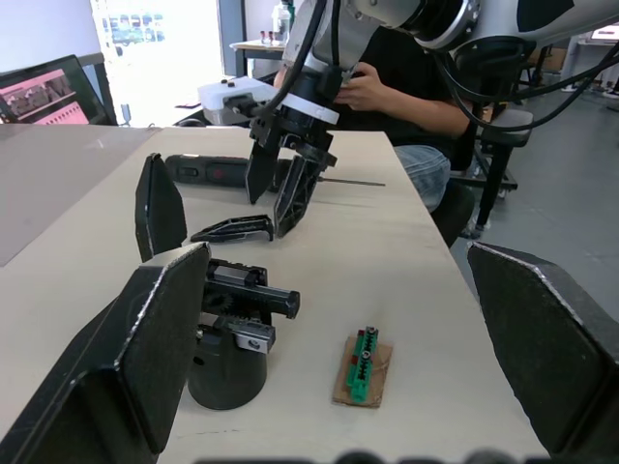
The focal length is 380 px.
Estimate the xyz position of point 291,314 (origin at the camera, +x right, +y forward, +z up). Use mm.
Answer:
(-10, 204, -45)

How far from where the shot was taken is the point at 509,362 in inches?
3.26

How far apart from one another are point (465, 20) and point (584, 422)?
0.325 metres

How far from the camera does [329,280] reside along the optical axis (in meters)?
0.316

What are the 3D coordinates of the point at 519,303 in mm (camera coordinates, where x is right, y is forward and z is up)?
(44, 79, -15)

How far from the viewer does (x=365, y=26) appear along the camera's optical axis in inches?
12.45

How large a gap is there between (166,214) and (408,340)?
179 millimetres

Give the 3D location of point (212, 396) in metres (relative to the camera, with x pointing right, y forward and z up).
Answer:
(-0.054, 0.207, -0.091)

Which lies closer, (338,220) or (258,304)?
(258,304)

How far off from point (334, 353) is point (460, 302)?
0.377ft

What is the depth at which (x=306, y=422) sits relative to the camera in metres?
0.211

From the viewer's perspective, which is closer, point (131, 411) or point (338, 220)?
point (131, 411)

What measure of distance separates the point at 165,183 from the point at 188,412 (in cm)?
13.0

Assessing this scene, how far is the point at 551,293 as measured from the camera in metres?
0.070

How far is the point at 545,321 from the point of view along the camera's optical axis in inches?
2.78

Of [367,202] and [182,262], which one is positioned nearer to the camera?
[182,262]

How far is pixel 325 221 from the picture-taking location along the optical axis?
1.302ft

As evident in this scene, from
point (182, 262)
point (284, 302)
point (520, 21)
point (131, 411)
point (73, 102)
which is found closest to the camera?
point (131, 411)

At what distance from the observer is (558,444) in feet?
0.223

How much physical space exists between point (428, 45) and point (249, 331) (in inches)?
11.30

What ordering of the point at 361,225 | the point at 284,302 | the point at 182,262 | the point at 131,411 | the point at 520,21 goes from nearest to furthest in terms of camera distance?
the point at 131,411 < the point at 182,262 < the point at 284,302 < the point at 520,21 < the point at 361,225

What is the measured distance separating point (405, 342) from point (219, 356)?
135 mm

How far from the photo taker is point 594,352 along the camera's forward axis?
0.197 ft
